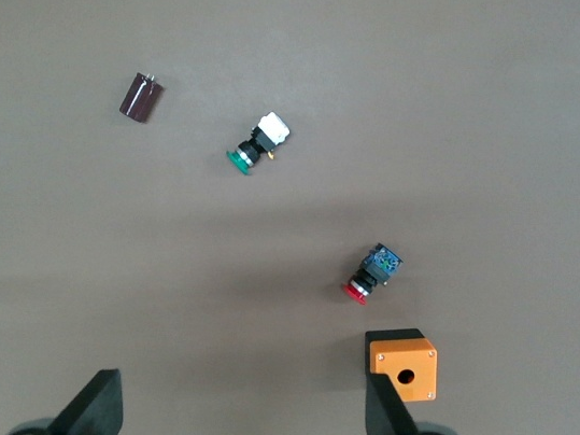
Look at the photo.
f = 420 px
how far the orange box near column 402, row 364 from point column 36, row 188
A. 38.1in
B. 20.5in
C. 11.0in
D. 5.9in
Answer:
B.
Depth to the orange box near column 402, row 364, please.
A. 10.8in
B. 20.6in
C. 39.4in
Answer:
B.
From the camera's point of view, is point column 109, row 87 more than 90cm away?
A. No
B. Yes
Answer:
A.
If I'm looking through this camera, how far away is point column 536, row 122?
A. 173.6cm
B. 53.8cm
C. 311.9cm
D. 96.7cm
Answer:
B.
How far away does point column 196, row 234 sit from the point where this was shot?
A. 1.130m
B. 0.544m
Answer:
B.
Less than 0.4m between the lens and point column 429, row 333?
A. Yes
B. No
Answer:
B.
